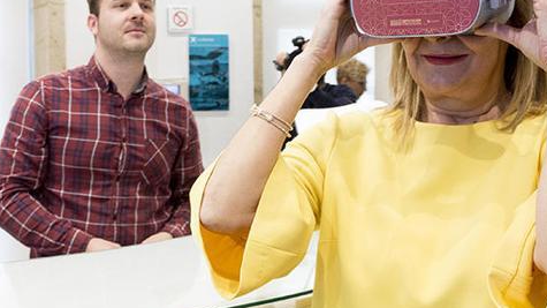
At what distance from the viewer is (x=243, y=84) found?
5.03 meters

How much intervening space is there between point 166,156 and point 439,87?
157cm

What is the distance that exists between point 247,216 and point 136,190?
1.44 meters

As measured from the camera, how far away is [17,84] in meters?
4.83

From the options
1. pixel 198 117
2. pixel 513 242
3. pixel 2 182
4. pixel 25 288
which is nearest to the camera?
pixel 513 242

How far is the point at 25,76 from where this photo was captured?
4.85m

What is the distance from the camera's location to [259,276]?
3.90 ft

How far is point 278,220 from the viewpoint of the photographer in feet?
3.86

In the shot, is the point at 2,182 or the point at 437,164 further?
the point at 2,182

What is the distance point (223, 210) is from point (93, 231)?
4.65 feet

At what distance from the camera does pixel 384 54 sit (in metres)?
3.48

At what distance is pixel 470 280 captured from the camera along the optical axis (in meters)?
1.12

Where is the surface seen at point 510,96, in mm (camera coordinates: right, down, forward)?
(346, -84, 1252)

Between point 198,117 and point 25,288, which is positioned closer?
point 25,288

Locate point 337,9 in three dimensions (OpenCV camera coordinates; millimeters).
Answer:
(92, -208, 1217)

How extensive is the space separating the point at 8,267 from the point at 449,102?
3.23 ft

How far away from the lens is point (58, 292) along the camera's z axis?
1.48 metres

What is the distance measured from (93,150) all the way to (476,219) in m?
1.60

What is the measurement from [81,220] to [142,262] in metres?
0.79

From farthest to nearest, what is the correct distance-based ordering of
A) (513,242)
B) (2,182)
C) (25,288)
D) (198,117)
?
(198,117), (2,182), (25,288), (513,242)

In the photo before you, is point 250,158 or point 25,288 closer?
point 250,158

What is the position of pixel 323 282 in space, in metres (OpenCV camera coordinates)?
(0.07, 0.19, 1.25)

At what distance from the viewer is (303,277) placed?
1547 mm
